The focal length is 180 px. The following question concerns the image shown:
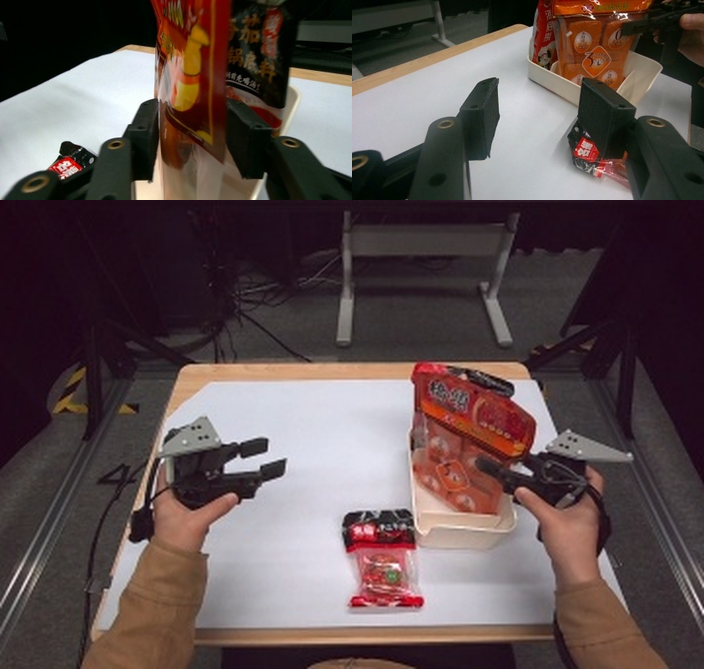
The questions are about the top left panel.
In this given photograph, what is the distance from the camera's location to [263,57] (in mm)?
139

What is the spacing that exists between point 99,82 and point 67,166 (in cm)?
25.8

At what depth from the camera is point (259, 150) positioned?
74 mm

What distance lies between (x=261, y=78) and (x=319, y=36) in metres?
1.619

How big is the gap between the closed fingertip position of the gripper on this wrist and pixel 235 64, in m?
0.085

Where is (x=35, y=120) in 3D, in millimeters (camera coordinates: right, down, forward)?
(-293, 43, 374)

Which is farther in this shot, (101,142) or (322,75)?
(322,75)

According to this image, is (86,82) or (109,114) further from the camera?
(86,82)

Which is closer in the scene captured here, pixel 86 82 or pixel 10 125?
pixel 10 125

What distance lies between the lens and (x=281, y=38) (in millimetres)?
118

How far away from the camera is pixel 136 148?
7.2 centimetres

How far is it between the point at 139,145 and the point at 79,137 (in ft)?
0.941

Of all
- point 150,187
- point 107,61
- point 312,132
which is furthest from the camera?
point 107,61

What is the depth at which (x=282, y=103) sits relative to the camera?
138mm

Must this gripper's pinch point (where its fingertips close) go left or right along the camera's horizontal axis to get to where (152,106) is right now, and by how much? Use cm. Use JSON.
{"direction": "left", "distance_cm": 2.1}

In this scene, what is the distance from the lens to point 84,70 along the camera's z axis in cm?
54.4

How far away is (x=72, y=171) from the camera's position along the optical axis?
0.241m

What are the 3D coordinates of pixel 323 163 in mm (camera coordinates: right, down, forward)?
(172, 74, 207)

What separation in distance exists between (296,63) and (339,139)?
1684 mm

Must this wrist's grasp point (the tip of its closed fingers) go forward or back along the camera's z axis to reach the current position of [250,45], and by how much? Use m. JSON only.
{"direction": "forward", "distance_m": 0.036}

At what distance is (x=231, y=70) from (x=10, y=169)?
1.159 feet

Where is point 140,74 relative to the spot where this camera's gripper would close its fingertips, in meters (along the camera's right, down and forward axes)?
(-0.099, -0.071, 0.350)

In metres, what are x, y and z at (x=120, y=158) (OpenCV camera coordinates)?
(-0.018, 0.020, 0.060)

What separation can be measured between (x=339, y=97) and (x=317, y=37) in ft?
4.618

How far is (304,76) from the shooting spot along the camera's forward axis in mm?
363

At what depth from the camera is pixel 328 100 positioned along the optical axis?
28.7 centimetres

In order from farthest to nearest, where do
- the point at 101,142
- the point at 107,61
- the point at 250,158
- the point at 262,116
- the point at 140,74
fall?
the point at 107,61 > the point at 140,74 > the point at 101,142 > the point at 262,116 > the point at 250,158
